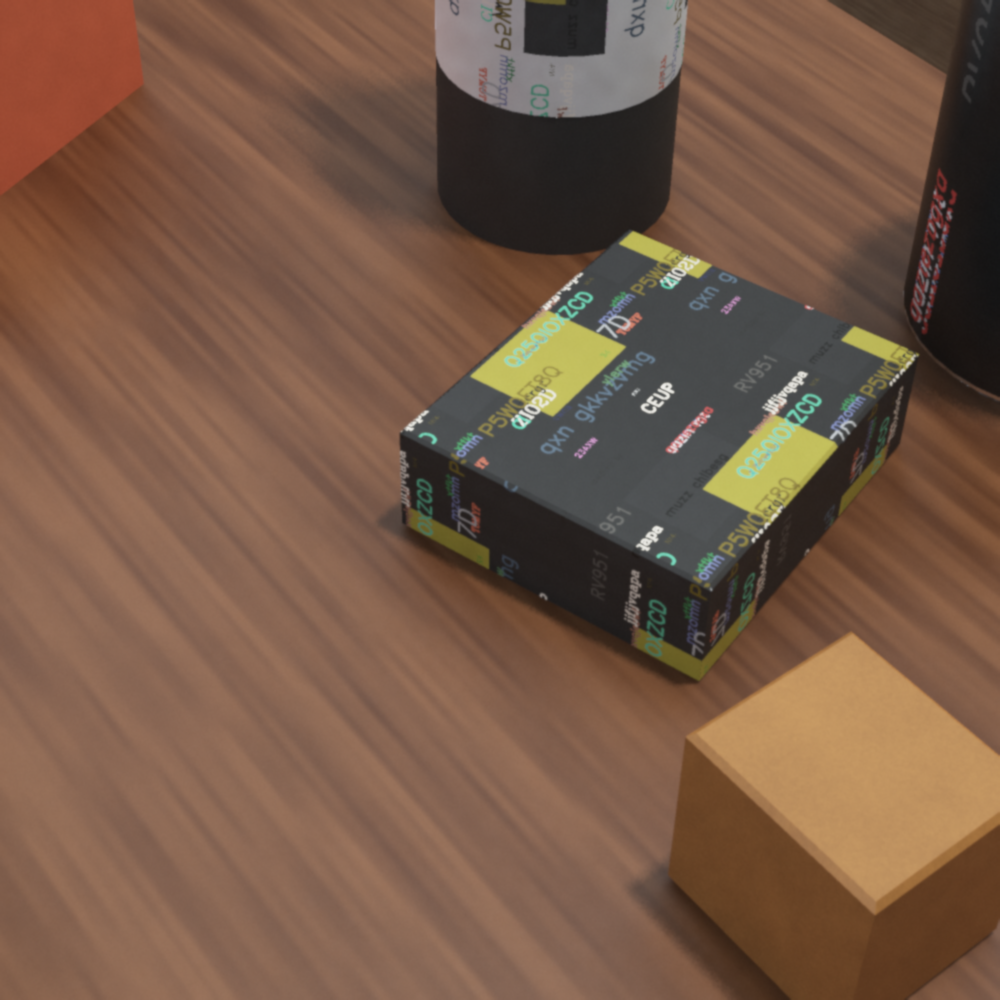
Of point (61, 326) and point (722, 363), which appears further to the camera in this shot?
point (61, 326)

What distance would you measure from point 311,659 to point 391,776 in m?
0.033

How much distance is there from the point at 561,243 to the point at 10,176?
142mm

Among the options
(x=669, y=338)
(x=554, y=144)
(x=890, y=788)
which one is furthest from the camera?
(x=554, y=144)

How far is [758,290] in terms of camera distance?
42.9 centimetres

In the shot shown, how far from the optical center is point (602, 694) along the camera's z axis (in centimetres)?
38.2

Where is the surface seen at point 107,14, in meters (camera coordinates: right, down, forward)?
(-0.102, -0.126, 0.509)

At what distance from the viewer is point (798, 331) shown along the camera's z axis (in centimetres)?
41.9

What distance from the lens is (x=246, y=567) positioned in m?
0.405

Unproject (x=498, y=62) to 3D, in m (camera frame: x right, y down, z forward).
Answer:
(0.000, -0.100, 0.448)

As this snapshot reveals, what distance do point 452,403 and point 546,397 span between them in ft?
0.064

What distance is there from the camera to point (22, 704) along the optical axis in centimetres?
37.9

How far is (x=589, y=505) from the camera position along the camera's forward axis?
0.381 m

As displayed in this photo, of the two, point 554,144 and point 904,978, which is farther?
point 554,144

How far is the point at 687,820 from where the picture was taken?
33.6 cm

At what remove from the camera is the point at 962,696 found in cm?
38.3

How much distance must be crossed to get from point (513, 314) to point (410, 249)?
35mm

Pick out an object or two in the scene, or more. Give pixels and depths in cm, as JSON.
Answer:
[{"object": "block", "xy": [841, 829], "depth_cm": 30.9}]
